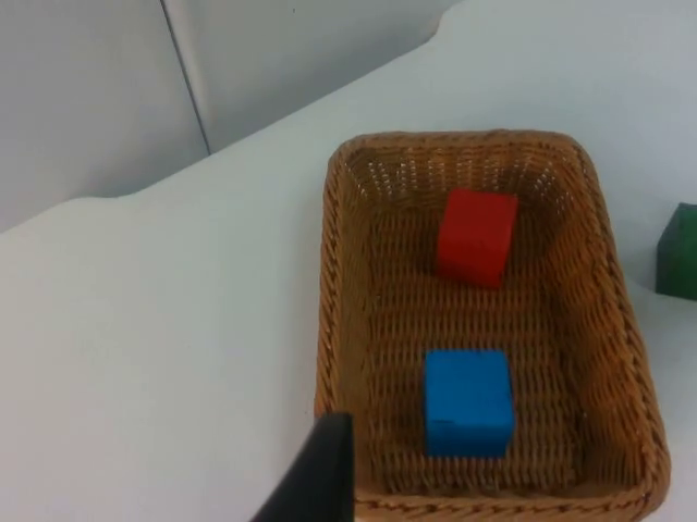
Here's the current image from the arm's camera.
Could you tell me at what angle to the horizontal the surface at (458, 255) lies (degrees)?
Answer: 89°
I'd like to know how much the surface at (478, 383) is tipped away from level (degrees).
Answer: 2°
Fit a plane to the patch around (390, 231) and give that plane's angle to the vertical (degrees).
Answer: 85°
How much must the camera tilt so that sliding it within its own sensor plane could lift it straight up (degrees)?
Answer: 54°
